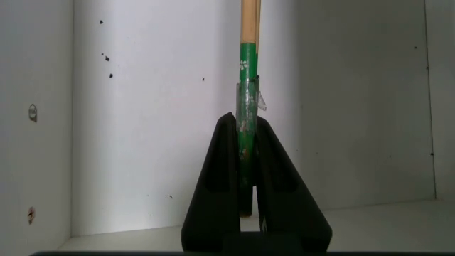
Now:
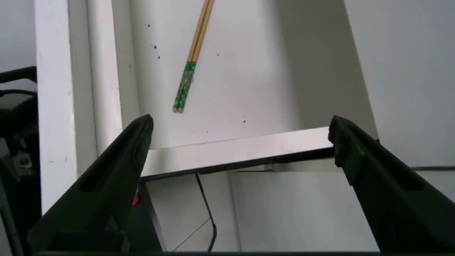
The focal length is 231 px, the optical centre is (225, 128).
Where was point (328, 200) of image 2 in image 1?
out of view
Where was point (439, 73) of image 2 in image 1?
out of view
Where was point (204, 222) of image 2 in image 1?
out of view
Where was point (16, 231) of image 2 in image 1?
out of view
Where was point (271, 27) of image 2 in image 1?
[273, 39]
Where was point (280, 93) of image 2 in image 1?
hidden
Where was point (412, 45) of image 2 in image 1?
out of view
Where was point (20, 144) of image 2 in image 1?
out of view
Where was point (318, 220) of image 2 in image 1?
out of view
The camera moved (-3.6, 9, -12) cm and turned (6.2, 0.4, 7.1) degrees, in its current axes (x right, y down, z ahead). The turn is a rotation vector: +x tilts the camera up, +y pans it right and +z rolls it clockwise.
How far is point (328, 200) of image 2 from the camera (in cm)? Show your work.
Match in image 1: out of view, so can't triangulate
Depth ≈ 22.2 cm
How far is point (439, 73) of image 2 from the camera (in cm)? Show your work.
Match in image 1: out of view, so can't triangulate
Depth ≈ 12.4 cm
